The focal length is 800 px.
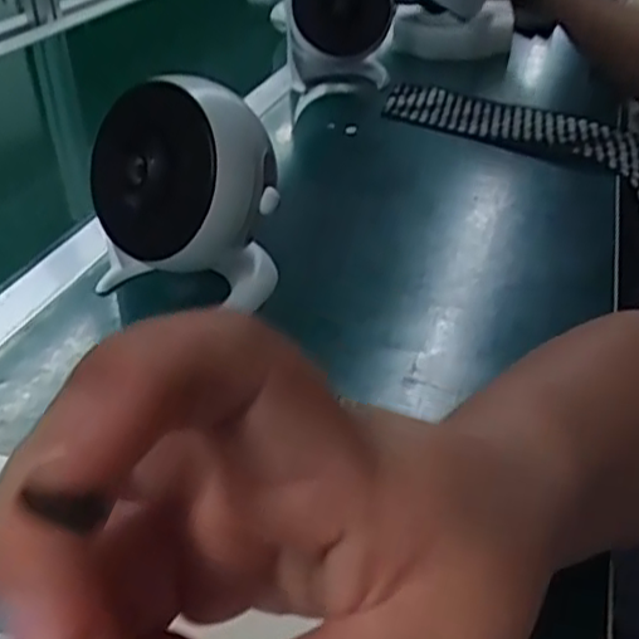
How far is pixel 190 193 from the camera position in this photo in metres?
0.458

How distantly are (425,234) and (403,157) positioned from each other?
0.565 ft

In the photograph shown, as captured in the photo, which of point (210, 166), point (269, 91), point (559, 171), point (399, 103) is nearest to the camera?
point (210, 166)

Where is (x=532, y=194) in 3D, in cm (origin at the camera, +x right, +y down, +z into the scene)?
(17.0, -10.0, 63.9)

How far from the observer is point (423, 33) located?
3.391 feet

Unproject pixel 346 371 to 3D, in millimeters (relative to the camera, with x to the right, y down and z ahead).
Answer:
(15, 29, 442)

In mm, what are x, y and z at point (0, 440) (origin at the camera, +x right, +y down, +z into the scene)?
(-164, 62, 405)

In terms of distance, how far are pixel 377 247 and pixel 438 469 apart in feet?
1.404

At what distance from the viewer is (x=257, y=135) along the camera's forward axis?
1.519 ft

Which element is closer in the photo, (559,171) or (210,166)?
(210,166)

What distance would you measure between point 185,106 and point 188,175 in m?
0.039

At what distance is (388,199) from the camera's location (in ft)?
2.104

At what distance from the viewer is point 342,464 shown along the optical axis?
127 mm

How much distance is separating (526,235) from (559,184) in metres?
0.111

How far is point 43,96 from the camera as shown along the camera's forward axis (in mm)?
1345

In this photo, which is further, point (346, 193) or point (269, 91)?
point (269, 91)

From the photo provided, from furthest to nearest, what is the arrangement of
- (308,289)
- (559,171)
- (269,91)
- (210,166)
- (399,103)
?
(269,91)
(399,103)
(559,171)
(308,289)
(210,166)

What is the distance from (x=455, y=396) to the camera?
0.427 metres

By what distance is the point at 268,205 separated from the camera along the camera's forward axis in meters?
0.477

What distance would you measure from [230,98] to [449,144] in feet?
1.113

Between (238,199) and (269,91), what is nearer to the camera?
(238,199)

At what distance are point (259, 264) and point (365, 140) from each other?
293 mm

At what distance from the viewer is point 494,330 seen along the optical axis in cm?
47.9
